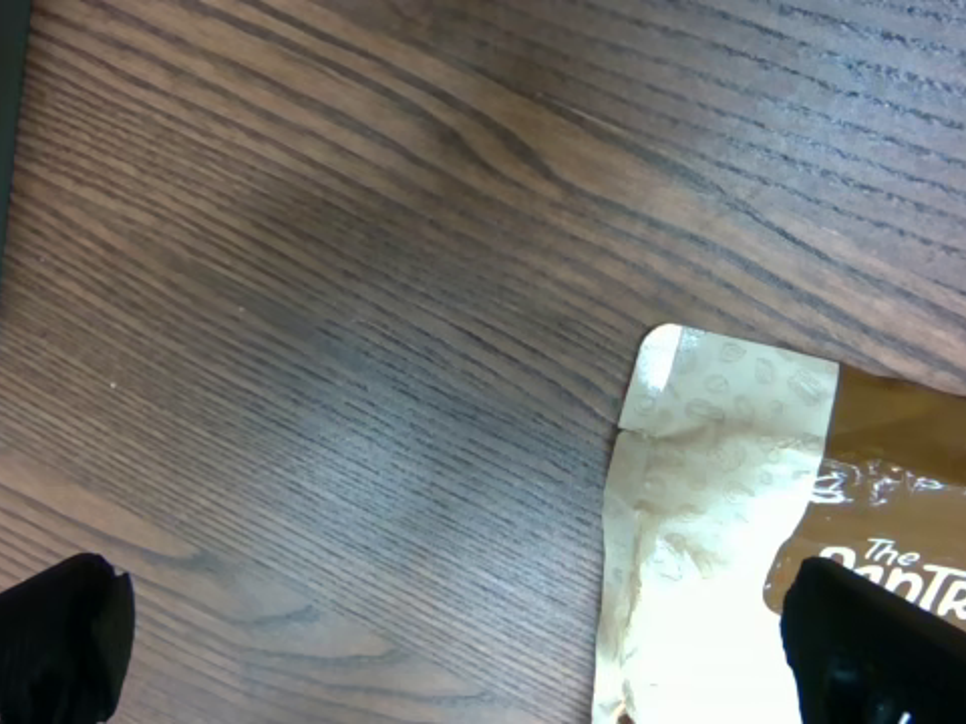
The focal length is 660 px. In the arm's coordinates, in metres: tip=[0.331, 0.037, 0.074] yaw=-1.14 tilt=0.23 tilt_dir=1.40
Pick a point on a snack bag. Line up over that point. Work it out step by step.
Snack bag: at (791, 459)
Going straight down, the gripper lands at: (493, 396)
Gap right in the picture ≈ 0.073 m
Gap up in the picture ≈ -0.008 m
Picture right, in the arm's axes = (cos(yaw), sin(yaw)) = (cos(-1.14), sin(-1.14)) = (0.418, -0.909)
Picture up, in the arm's axes = (-sin(yaw), cos(yaw)) = (0.909, 0.418)
Move = gap right × picture right + gap up × picture up = 0.073 × (0.418, -0.909) + (-0.008) × (0.909, 0.418) = (0.023, -0.070) m
New position = tip + move = (0.331, 0.037) + (0.023, -0.070) = (0.354, -0.033) m
Length of the move = √(0.023² + (-0.070)²) = 0.074 m
Lined up already (within 0.02 m)? 0.074 ≥ 0.02, so no
